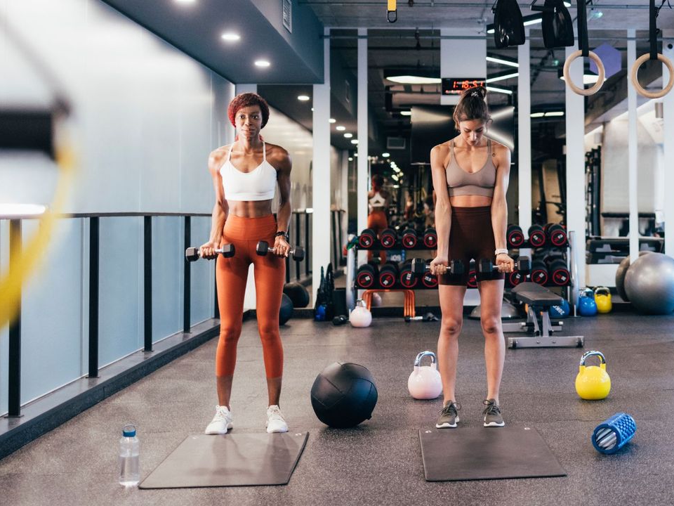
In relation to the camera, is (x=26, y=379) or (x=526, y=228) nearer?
(x=26, y=379)

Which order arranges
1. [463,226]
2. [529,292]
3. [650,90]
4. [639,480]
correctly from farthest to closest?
[650,90] → [529,292] → [463,226] → [639,480]

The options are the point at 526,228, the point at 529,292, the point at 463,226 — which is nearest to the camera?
the point at 463,226

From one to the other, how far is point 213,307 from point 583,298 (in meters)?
3.76

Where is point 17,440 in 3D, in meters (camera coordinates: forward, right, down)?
(2.91, -1.35, 0.80)

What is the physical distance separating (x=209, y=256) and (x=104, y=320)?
148 centimetres

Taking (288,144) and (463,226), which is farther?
(288,144)

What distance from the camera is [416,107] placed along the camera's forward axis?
7.13 meters

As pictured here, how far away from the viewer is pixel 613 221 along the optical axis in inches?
363

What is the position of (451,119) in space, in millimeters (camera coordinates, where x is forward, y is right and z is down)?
(7052, 1229, -1423)

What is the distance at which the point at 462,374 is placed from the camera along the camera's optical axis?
13.6 feet

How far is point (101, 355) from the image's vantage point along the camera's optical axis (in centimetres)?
404

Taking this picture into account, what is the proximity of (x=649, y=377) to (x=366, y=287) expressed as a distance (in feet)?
10.2

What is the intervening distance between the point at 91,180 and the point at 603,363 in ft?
10.0

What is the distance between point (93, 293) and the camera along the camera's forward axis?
3.69 m

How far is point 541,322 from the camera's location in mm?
5479

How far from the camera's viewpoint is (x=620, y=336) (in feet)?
17.8

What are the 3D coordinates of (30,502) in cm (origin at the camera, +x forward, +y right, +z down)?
(232, -103, 84)

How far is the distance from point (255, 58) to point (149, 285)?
2376 mm

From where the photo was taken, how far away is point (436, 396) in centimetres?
355

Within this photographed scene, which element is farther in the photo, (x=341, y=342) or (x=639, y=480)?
(x=341, y=342)

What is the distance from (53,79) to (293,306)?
365 centimetres

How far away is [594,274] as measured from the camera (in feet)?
25.3
